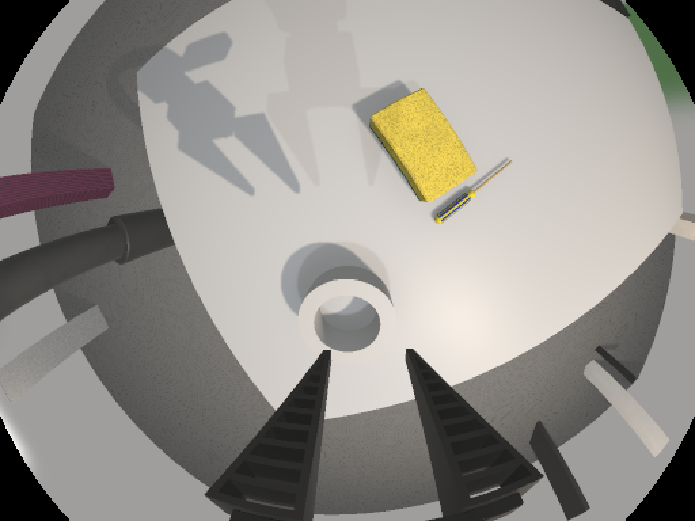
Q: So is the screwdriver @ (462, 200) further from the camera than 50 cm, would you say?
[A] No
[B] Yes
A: [A] No
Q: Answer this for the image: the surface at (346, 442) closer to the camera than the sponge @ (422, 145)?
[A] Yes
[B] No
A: [B] No
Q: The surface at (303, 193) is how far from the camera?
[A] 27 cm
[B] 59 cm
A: [A] 27 cm
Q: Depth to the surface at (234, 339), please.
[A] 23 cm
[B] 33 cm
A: [B] 33 cm
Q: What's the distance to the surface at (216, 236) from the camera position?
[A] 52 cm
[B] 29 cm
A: [B] 29 cm
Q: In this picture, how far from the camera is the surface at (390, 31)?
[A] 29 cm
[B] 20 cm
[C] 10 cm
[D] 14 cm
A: [B] 20 cm
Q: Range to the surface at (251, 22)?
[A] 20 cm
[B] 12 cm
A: [A] 20 cm
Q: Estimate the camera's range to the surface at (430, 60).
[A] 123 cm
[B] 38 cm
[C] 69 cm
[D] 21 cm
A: [D] 21 cm
